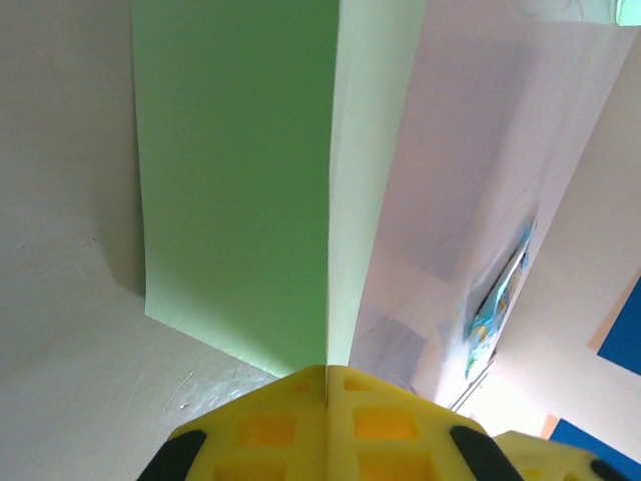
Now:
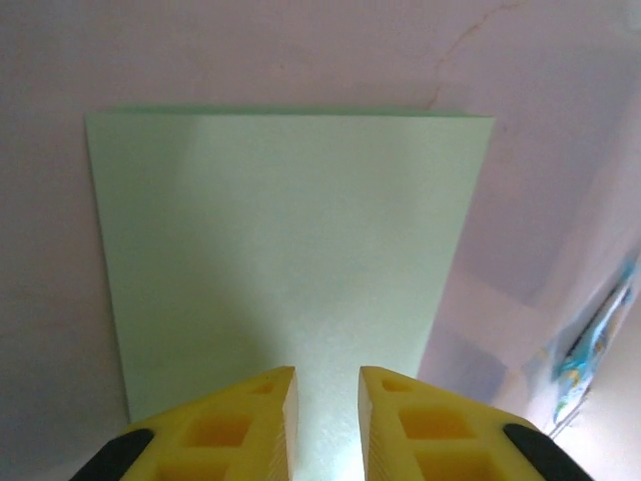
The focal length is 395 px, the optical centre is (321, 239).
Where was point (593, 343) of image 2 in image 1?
[497, 302]
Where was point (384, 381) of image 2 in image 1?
on the gripper
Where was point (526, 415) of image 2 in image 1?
[442, 373]
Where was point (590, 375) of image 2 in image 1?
[496, 331]
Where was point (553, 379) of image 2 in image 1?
[464, 338]
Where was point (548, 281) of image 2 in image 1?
[456, 237]
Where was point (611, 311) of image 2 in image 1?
[511, 273]
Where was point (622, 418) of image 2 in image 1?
[522, 373]
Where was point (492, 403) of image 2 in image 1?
[410, 359]
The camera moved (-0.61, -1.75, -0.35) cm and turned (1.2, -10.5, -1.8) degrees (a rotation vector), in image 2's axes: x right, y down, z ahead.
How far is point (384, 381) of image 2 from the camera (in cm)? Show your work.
Same point in image 1: it moves with the camera, so can't triangulate
Estimated depth ≈ 8.1 cm
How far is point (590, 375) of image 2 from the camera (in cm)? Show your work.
Same point in image 1: (496, 331)
Lens distortion: small
With the camera's turn undone = (496, 331) rotated by (-1.2, 10.5, 1.8) degrees = (589, 358)
Disparity in y = 358 - 375 = -17 px
Pixels from centre = 358 - 239 = 119 px
Depth = (focal length · move down - pixels from centre · move ahead) / disparity = (395 · (-1.75) - 119 · (-0.35)) / (-17) = (-691.25 - (-41.65)) / (-17) = -649.6 / (-17) = 38.2 cm
